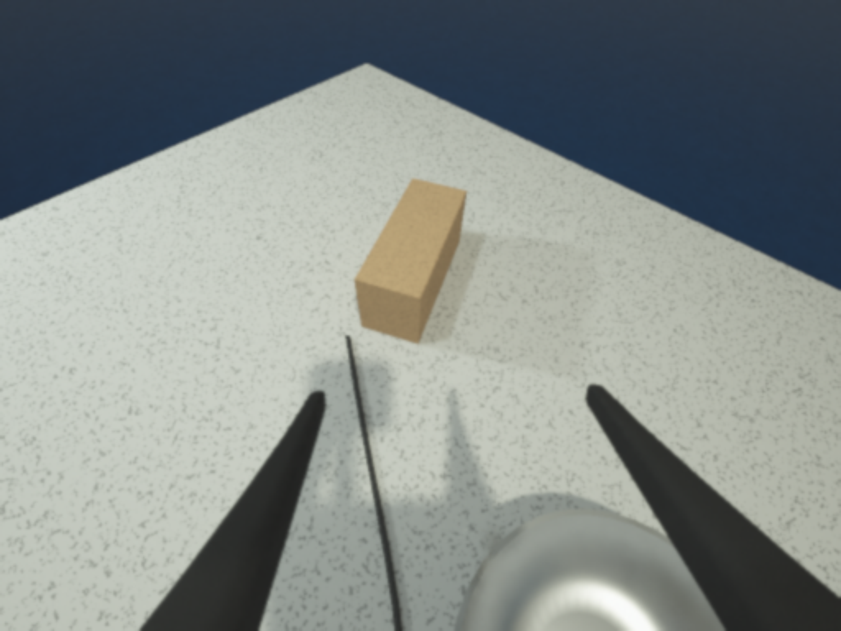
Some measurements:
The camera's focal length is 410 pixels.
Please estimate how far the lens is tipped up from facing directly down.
~36 deg
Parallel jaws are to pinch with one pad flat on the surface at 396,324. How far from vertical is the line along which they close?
~90 deg
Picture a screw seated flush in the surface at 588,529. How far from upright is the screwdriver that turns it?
~61 deg
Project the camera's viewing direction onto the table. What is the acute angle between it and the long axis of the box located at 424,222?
~16 deg
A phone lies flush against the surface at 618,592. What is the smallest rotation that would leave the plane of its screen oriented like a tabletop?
~29 deg
